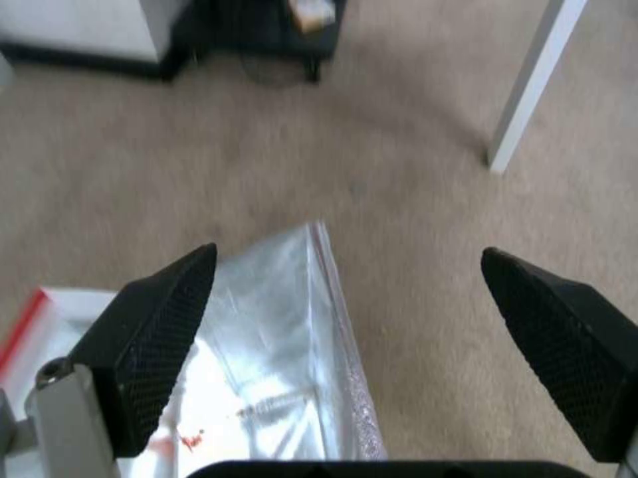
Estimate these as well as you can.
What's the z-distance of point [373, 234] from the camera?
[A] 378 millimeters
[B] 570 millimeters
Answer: B
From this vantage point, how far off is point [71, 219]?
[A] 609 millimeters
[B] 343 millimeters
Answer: A
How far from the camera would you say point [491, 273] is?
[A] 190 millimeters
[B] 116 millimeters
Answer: B
